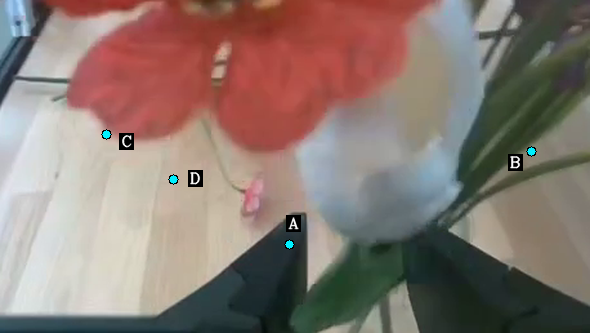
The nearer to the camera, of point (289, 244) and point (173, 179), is point (289, 244).
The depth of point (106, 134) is 419 millimetres.
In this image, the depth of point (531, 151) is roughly 368 millimetres.
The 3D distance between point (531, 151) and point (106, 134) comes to 401 millimetres.
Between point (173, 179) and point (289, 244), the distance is 312 millimetres.
